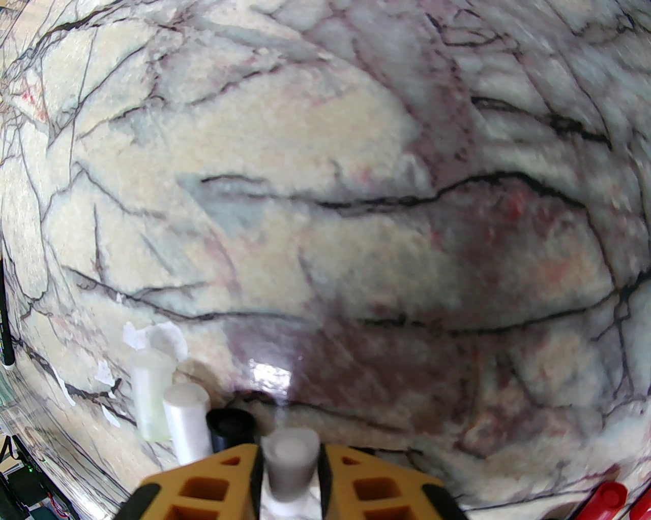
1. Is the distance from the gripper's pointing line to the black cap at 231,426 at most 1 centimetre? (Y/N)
N
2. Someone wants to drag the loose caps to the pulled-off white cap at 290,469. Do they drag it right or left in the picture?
Right
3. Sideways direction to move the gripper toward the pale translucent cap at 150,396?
Left
